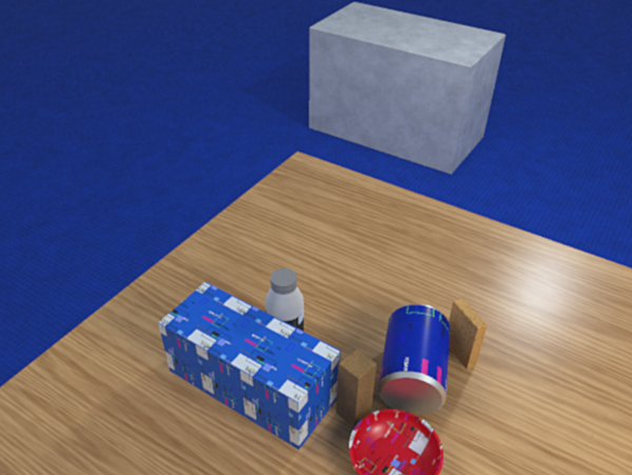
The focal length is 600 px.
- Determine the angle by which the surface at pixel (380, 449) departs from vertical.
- ~90°
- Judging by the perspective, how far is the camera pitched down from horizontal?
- ~40°
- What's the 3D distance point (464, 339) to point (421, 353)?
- ~0.086 m
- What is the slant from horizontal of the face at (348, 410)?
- ~90°
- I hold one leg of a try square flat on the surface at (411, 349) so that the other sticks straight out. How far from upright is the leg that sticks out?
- ~11°
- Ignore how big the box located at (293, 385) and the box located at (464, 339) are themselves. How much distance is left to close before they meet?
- ~0.160 m
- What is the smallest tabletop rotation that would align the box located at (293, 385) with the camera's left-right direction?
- ~33°
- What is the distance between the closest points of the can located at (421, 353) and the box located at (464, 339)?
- ~0.006 m
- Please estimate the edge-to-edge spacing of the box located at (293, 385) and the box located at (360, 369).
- ~0.008 m
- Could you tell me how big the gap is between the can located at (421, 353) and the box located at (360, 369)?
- ~0.009 m
